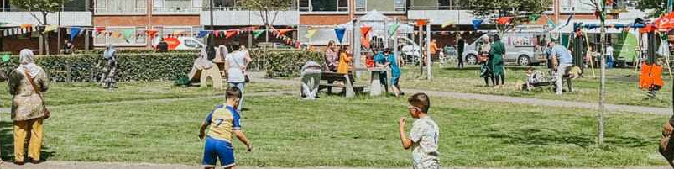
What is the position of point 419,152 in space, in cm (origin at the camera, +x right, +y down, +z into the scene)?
(61, 51, 768)

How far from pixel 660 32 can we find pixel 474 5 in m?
24.1

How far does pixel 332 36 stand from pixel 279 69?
82.2 ft

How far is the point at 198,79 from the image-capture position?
29592mm

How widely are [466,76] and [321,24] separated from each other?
1000 inches

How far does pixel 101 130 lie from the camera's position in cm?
1661

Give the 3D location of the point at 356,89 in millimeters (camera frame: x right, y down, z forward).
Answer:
(479, 127, 25717)

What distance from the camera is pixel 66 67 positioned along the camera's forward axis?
31.7 meters

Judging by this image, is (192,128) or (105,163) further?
(192,128)

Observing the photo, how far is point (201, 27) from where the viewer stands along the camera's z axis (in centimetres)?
6014

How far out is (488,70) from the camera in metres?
29.2

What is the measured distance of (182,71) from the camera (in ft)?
109

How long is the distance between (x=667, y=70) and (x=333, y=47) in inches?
603

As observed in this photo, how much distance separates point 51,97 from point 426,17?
1488 inches

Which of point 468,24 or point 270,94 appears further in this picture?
point 468,24

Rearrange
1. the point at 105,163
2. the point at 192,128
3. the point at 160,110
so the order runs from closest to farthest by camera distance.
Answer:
the point at 105,163
the point at 192,128
the point at 160,110

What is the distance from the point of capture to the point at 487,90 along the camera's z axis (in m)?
27.6

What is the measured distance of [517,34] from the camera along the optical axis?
1885 inches

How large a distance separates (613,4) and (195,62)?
13373 millimetres

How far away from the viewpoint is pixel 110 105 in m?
22.3

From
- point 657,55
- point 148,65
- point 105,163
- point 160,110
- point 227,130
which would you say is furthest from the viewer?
point 657,55

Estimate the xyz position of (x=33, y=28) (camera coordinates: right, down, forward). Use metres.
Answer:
(-16.78, -3.12, 56.00)
